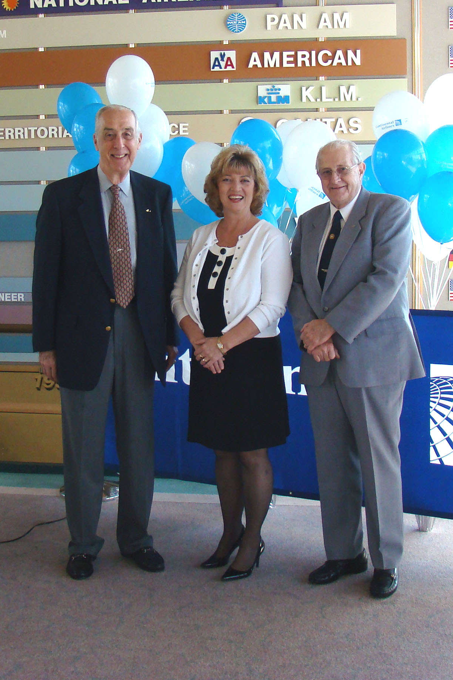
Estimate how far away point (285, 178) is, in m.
3.139
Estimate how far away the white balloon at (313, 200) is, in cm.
310.2
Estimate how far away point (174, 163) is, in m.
3.225
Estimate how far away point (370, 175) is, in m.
3.146
